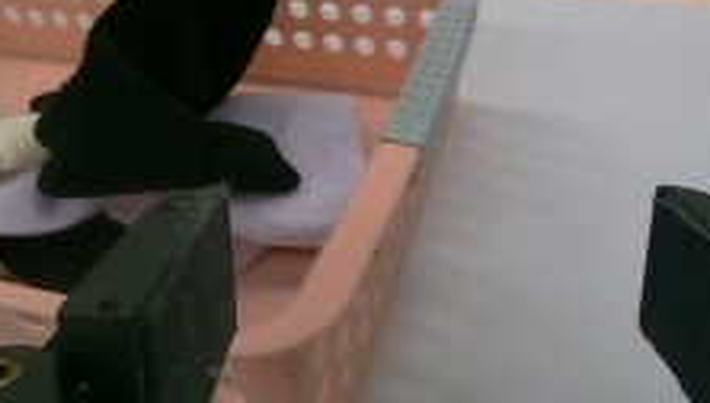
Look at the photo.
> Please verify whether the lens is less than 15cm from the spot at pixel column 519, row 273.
no
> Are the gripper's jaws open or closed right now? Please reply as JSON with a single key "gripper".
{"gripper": "open"}
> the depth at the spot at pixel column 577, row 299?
It's roughly 23.2cm from the lens.
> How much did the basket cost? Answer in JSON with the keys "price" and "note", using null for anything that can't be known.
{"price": null, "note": "The photo doesn't show what the basket cost, so I can't tell."}
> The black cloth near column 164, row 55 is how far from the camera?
26.3cm from the camera.
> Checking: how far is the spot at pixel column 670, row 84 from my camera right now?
Maybe 31.2cm.
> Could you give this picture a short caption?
Robot gripper beside a basket of fabric items
